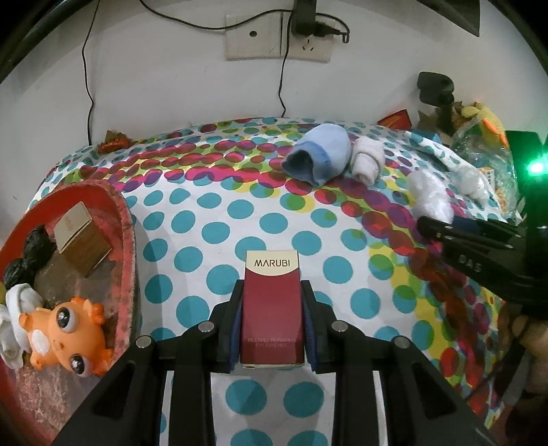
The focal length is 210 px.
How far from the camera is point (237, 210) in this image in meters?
0.19

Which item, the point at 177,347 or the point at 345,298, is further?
the point at 345,298

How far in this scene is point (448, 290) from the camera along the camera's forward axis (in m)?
0.14

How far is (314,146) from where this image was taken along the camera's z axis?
0.19m

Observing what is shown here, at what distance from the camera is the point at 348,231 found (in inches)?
7.10

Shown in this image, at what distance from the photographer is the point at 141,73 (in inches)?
8.54

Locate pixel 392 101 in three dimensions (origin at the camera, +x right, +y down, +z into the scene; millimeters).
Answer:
(247, -271, 321)

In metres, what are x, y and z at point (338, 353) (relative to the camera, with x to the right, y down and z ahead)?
(0.025, 0.046, 0.068)

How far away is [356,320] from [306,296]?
0.06m

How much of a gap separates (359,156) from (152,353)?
235 mm

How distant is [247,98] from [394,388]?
1.264ft

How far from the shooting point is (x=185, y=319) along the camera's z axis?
5.02 inches

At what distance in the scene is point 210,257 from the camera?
0.524 feet

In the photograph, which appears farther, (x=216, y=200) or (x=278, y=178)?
(x=278, y=178)

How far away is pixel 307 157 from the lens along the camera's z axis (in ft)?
0.71

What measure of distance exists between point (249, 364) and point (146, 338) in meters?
0.05

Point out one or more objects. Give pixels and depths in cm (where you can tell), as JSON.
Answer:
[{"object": "orange plastic big-eyed toy", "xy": [65, 331]}, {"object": "cream top printed MARUBI", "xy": [272, 262], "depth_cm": 10.9}, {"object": "red oval tray", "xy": [125, 219], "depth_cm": 13.4}, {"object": "polka-dot tablecloth", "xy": [212, 233], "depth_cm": 17.5}]

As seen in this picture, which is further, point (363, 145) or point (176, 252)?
point (363, 145)
